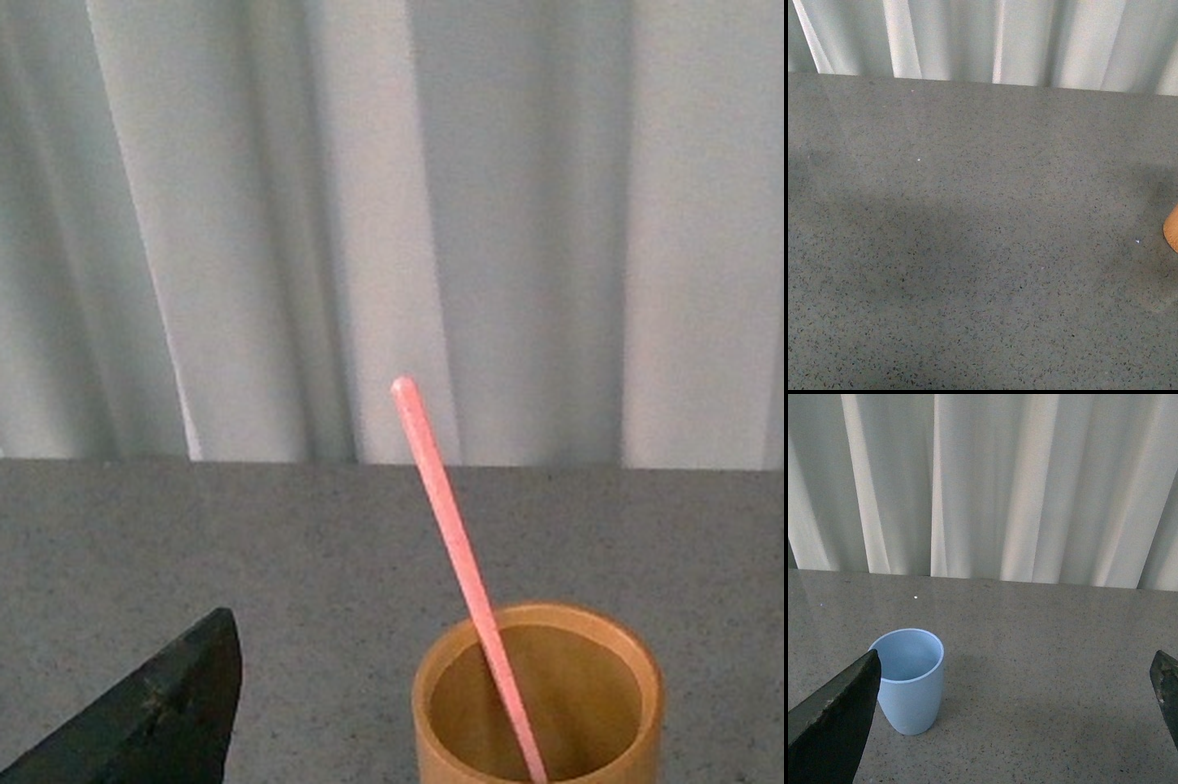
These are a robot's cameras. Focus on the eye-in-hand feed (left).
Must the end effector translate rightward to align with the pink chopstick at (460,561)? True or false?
false
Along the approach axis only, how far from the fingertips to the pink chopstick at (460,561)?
6.7 in
